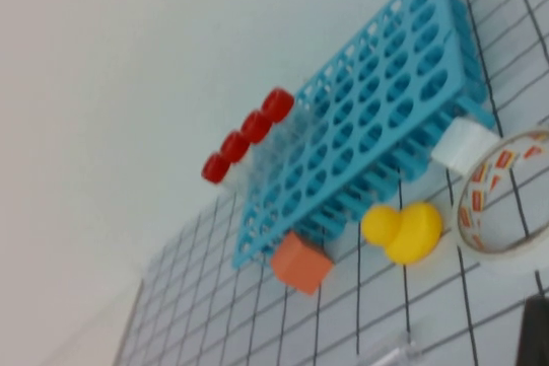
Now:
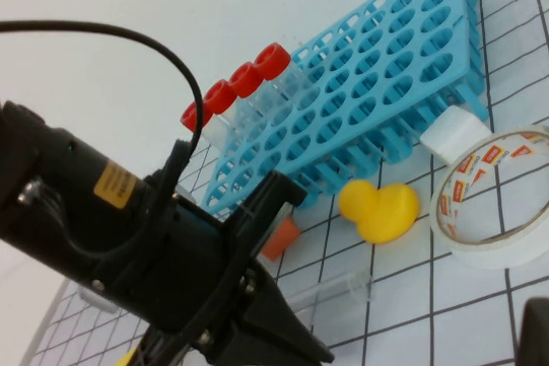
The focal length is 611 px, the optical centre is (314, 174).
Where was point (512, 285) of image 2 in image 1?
[544, 287]
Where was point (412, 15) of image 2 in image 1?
[404, 37]
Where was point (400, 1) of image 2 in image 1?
[391, 24]
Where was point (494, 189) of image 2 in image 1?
[512, 192]
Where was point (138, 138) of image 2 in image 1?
[167, 196]
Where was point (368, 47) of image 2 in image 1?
[368, 74]
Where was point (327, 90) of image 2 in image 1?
[335, 122]
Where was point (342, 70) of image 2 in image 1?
[346, 100]
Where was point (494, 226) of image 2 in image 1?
[518, 230]
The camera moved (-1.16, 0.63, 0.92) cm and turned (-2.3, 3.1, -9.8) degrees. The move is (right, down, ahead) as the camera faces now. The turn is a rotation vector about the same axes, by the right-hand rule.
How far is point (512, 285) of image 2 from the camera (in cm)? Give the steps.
Match in image 1: (544, 287)
Lens distortion: small
With the camera's turn undone = (544, 287) rotated by (2.3, -3.1, 9.8) degrees = (486, 294)
Shift in x = 486 - 512 = -26 px
Pixels from centre = 486 - 314 = 172 px
Depth = (focal length × move right - pixels from centre × move ahead) / shift = (611 × (-1.16) - 172 × 0.92) / (-26) = (-708.76 - 158.24) / (-26) = -867 / (-26) = 33.3 cm
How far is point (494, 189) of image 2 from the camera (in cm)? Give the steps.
Match in image 1: (512, 192)
Lens distortion: small
With the camera's turn undone = (512, 192) rotated by (2.3, -3.1, 9.8) degrees = (472, 198)
Shift in x = 472 - 494 = -22 px
Pixels from centre = 472 - 314 = 158 px
Depth = (focal length × move right - pixels from centre × move ahead) / shift = (611 × (-1.16) - 158 × 0.92) / (-22) = (-708.76 - 145.36) / (-22) = -854.12 / (-22) = 38.8 cm
